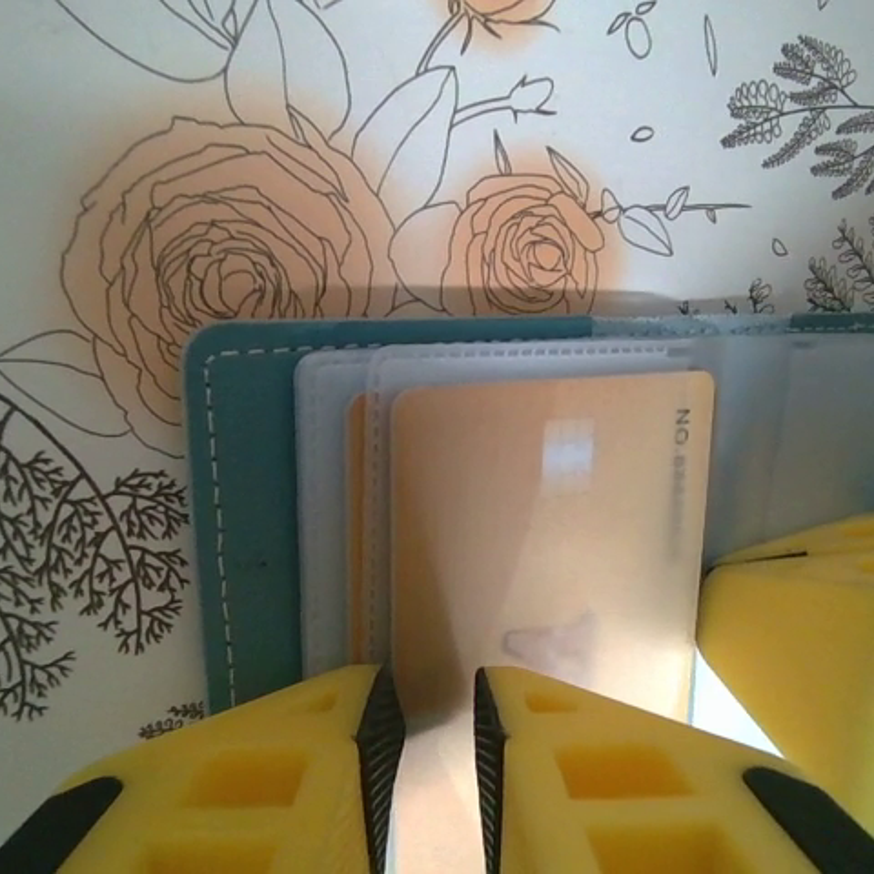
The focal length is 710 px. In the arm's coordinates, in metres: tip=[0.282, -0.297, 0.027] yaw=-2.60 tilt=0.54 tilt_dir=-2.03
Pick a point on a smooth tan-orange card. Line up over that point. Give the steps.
Smooth tan-orange card: pixel (548, 528)
Spot straight below the gripper: (424, 690)
Error right in the picture ≈ 0.018 m
Error up in the picture ≈ 0.021 m
Picture right, in the arm's axes = (cos(yaw), sin(yaw)) = (cos(-2.60), sin(-2.60)) = (-0.857, -0.516)
Picture up, in the arm's axes = (-sin(yaw), cos(yaw)) = (0.516, -0.857)
Move = error right · picture right + error up · picture up = 0.018 · (-0.857, -0.516) + 0.021 · (0.516, -0.857) = (-0.005, -0.027) m
New position = tip + move = (0.282, -0.297) + (-0.005, -0.027) = (0.277, -0.324) m
Length of the move = √((-0.005)² + (-0.027)²) = 0.027 m
Lined up before moving (within 0.02 m)? 0.027 ≥ 0.02, so no
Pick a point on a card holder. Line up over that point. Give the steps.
Card holder: pixel (252, 510)
Spot straight below the gripper: (424, 690)
Error right in the picture ≈ -0.020 m
Error up in the picture ≈ 0.026 m
Picture right, in the arm's axes = (cos(yaw), sin(yaw)) = (cos(-2.60), sin(-2.60)) = (-0.857, -0.516)
Picture up, in the arm's axes = (-sin(yaw), cos(yaw)) = (0.516, -0.857)
Move = error right · picture right + error up · picture up = -0.020 · (-0.857, -0.516) + 0.026 · (0.516, -0.857) = (0.031, -0.012) m
New position = tip + move = (0.282, -0.297) + (0.031, -0.012) = (0.313, -0.309) m
Length of the move = √(0.031² + (-0.012)²) = 0.033 m
Lined up before moving (within 0.02 m)? 0.033 ≥ 0.02, so no
